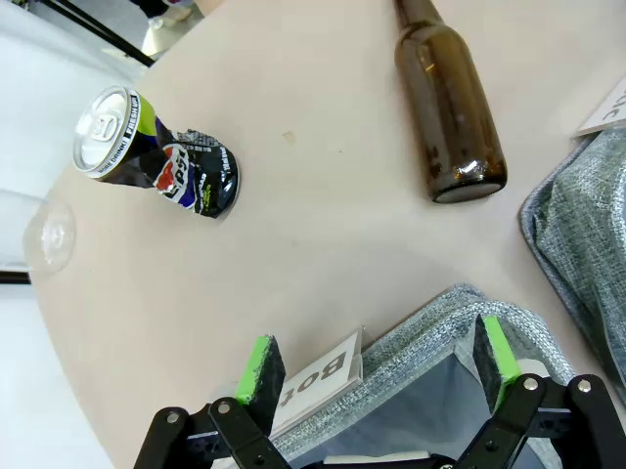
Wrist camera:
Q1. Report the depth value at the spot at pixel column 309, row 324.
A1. 25.7 cm

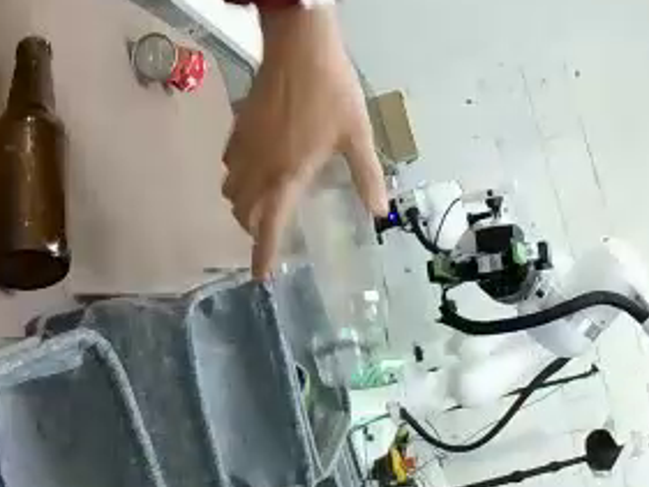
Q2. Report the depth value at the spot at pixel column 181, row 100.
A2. 100.7 cm

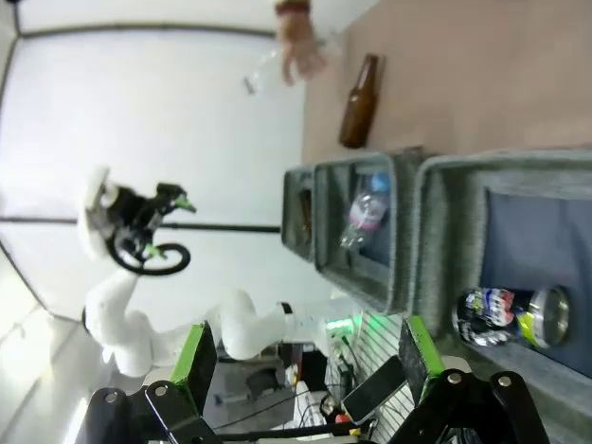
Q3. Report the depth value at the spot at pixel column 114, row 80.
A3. 126.7 cm

